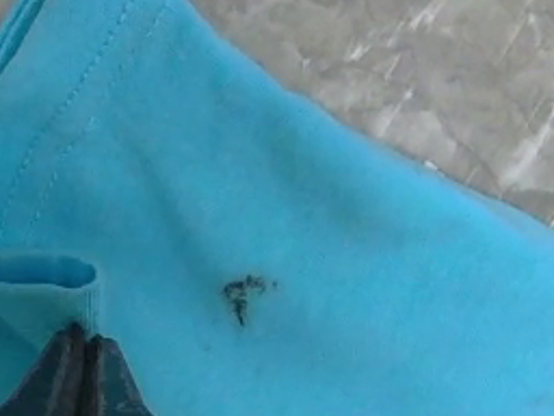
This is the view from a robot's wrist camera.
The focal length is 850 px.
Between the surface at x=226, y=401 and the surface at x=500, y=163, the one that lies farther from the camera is the surface at x=500, y=163.
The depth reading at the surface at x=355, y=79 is 195mm.
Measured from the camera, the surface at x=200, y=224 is 173mm away.
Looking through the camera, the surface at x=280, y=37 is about 184mm away.
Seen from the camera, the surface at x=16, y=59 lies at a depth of 153mm.
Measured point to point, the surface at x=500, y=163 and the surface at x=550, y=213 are 21mm apart.
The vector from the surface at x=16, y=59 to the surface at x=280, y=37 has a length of 58mm.
